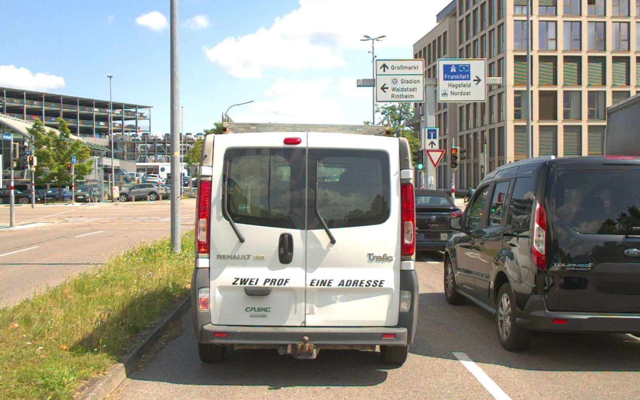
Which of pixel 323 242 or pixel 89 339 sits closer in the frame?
pixel 323 242

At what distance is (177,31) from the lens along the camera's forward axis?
12836 millimetres

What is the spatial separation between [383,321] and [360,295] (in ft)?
0.90

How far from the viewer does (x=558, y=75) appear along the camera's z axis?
71196mm

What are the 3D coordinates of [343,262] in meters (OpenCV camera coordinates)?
(0.18, 0.47, 5.25)

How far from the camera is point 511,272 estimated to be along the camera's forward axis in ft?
21.9

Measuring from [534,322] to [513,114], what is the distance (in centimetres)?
6807

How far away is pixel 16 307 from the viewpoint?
25.3 ft

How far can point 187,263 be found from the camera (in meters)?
10.7

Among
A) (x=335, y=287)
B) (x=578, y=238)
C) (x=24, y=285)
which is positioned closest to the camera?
(x=335, y=287)

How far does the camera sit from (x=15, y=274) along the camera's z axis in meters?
12.1

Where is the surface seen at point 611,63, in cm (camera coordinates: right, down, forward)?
(3103, -1390, 7169)

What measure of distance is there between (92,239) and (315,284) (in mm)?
16324

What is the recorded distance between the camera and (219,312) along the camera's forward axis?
5198mm

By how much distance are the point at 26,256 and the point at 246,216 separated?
11814mm

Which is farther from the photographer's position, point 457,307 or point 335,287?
point 457,307

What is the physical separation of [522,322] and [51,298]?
5538 millimetres

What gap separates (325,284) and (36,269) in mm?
9444

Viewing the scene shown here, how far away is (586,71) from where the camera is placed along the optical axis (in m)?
71.5

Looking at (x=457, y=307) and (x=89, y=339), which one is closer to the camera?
(x=89, y=339)

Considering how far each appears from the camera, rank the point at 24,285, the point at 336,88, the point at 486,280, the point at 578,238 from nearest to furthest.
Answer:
the point at 578,238
the point at 486,280
the point at 24,285
the point at 336,88

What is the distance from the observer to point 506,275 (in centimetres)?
685

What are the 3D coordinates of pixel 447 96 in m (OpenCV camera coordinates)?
(5.46, -4.20, 28.62)
